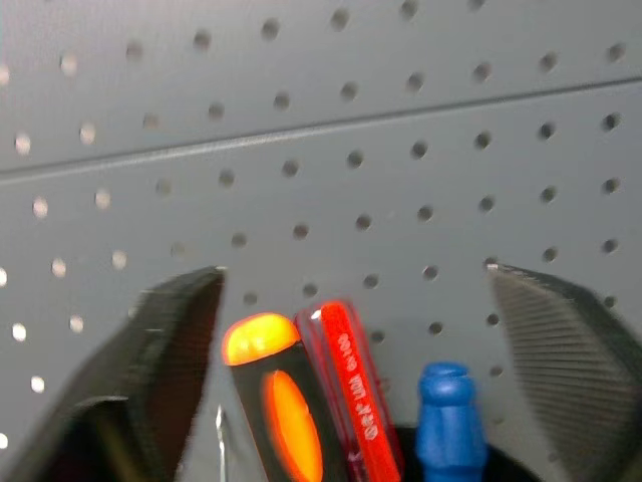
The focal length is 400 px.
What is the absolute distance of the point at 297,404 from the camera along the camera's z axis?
0.132 m

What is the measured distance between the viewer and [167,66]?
149mm

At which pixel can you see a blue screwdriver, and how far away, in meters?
[445,417], 0.118 meters

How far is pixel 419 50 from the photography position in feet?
0.488

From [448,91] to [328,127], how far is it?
4.9cm

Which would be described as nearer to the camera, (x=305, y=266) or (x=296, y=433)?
(x=296, y=433)

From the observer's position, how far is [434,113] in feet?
0.504

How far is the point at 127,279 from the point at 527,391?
15.2cm

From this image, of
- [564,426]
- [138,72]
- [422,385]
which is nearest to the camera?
[564,426]

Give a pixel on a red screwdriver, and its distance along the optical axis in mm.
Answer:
(351, 386), 132 mm

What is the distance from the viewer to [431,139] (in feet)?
0.511

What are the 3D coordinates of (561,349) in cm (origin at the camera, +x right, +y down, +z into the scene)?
(4.6, 2.0, 7.4)

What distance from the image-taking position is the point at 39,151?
0.507 ft

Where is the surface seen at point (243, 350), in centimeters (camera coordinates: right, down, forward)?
(-2.6, 3.7, 13.5)

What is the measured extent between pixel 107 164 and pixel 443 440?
0.514 ft

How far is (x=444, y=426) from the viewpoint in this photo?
0.385 ft

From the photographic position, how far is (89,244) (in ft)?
0.536

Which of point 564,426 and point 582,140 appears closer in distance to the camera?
point 564,426
